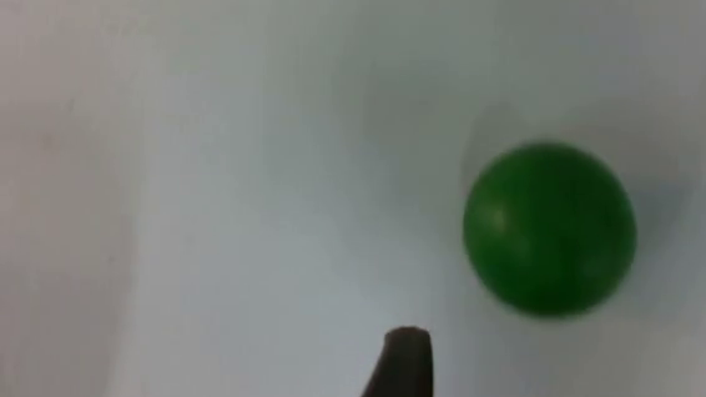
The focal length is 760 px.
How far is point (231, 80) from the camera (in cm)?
22.4
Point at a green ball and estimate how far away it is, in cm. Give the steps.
Position in the image: (550, 235)
Opposite edges: (510, 151), (588, 308)
Span in the image = sqrt((588 - 510)^2 + (308 - 151)^2) = 175 px
Physical span: about 4.4 cm
Depth = focal length * physical span / span in the image = 760 * 4.4 / 175 = 19.1 cm
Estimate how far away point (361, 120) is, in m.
0.224
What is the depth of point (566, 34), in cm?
22.2
